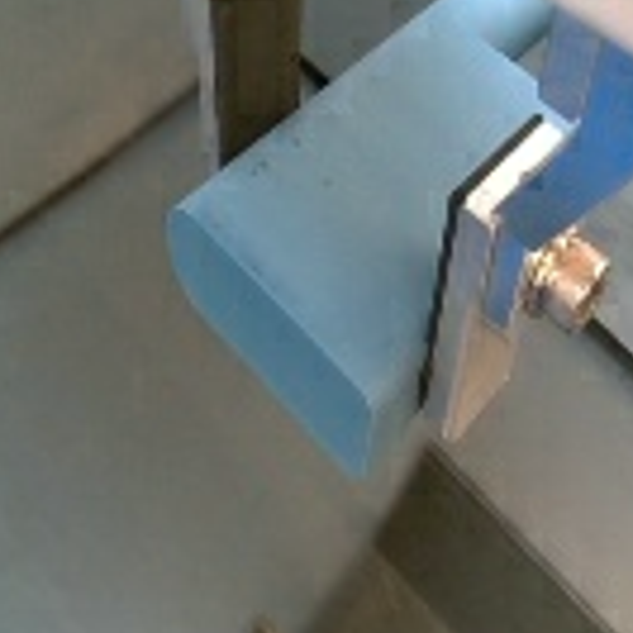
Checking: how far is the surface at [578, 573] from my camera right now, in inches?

12.4 inches

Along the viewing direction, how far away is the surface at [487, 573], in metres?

0.282 metres

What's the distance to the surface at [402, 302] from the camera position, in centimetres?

13.6 centimetres

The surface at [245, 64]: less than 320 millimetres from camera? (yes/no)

Yes

